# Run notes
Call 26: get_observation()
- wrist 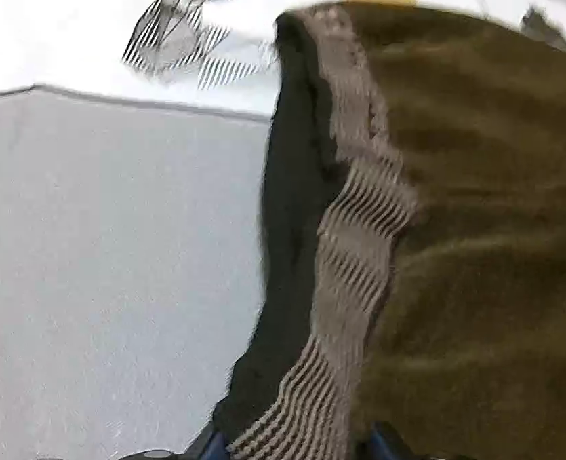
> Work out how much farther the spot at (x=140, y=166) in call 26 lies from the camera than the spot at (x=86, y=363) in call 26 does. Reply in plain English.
My estimate is 0.061m.
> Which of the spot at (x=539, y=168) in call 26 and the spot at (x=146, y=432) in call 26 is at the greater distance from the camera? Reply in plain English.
I think the spot at (x=539, y=168) in call 26.
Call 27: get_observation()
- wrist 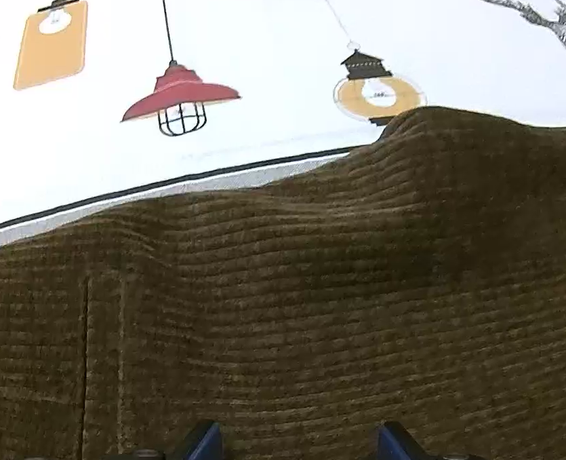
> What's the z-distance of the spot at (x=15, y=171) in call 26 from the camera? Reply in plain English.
0.244m or so.
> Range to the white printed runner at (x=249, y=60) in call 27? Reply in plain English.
0.354m from the camera.
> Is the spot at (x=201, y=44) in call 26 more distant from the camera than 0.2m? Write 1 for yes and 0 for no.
1
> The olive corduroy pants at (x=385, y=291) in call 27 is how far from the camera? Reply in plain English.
It's 0.220m away.
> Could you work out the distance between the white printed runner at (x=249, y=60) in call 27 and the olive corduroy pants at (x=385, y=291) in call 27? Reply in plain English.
It's about 0.214m.
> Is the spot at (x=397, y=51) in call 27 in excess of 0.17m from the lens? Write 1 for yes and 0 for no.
1
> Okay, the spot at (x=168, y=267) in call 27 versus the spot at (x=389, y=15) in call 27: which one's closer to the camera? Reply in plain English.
The spot at (x=168, y=267) in call 27 is closer to the camera.
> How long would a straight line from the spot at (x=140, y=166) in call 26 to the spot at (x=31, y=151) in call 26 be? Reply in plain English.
I'd say 0.066m.
